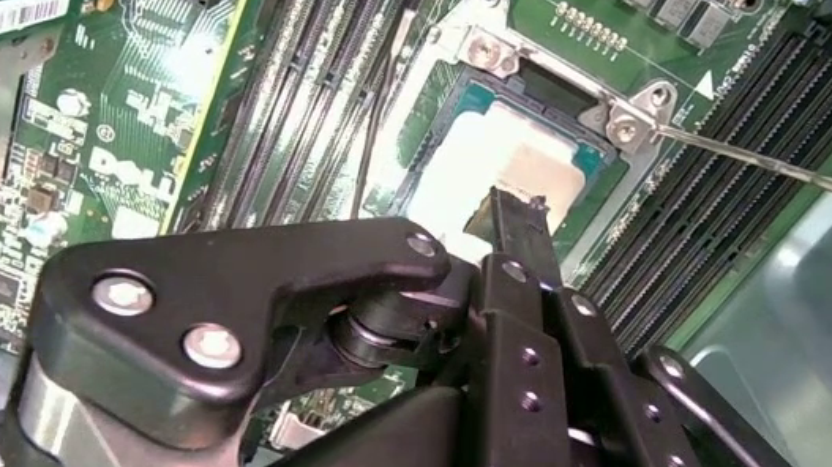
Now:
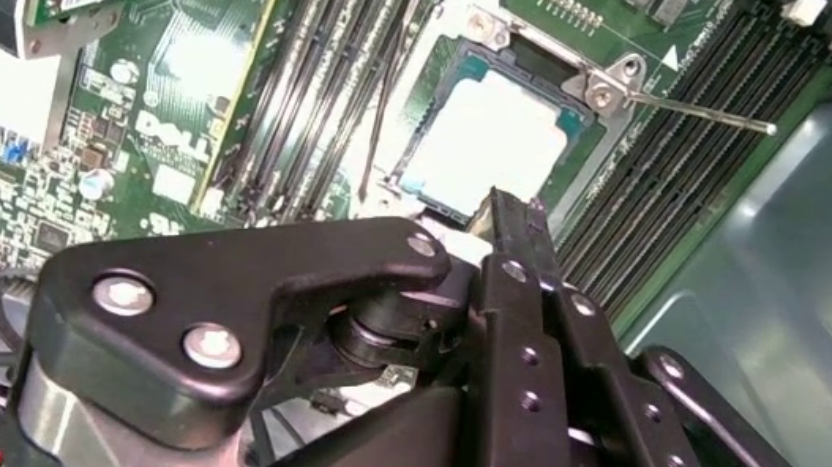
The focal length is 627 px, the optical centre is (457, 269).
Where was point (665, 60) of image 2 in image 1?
[698, 88]
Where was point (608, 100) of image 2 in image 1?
[633, 134]
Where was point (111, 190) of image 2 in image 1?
[64, 234]
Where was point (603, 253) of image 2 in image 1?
[624, 303]
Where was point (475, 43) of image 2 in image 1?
[479, 69]
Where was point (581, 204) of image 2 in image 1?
[600, 249]
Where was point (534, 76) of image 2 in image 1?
[546, 107]
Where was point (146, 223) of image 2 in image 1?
hidden
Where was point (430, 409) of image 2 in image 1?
on the gripper
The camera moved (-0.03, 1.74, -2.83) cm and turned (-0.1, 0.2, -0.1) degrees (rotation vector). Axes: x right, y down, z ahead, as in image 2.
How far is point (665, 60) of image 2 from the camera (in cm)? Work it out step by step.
Same point in image 1: (698, 88)
Lens distortion: small
Corrected for the turn = (698, 88) rotated by (0.1, -0.2, 0.1) degrees = (696, 87)
Disparity in x = 696 - 665 = 31 px
Pixels from centre = 696 - 457 = 239 px
Depth = (focal length * move right - pixels from centre * move ahead) / disparity = (627 * (-0.03) - 239 * (-2.83)) / 31 = (-18.81 - (-676.37)) / 31 = 657.56 / 31 = 21.2 cm
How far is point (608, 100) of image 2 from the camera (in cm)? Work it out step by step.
Same point in image 1: (633, 134)
Lens distortion: small
Corrected for the turn = (633, 134) rotated by (0.1, -0.2, 0.1) degrees = (631, 133)
Disparity in y = 133 - 100 = 33 px
Pixels from centre = 133 - 269 = -136 px
Depth = (focal length * move down - pixels from centre * move ahead) / disparity = (627 * 1.74 - (-136) * (-2.83)) / 33 = (1090.98 - 384.88) / 33 = 706.1 / 33 = 21.4 cm
